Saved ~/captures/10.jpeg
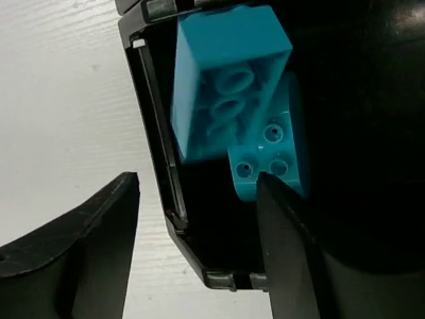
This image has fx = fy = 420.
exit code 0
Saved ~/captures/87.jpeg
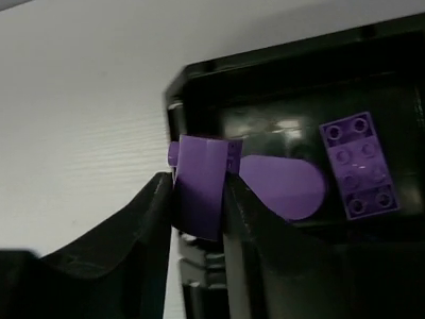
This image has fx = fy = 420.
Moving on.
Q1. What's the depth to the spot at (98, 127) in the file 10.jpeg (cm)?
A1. 26.2 cm.

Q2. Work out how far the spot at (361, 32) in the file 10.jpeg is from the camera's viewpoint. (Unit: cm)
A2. 19.8 cm.

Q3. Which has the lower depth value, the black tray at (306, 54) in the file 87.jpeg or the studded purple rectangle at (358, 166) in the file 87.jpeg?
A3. The black tray.

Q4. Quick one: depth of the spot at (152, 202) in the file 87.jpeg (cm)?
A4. 11.3 cm.

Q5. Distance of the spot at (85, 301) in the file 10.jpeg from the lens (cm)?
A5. 8.8 cm.

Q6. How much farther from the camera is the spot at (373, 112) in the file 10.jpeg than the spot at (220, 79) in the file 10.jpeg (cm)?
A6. 7.1 cm.

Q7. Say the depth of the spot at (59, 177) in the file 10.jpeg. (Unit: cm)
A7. 28.3 cm.

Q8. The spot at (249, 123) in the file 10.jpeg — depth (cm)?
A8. 16.7 cm.

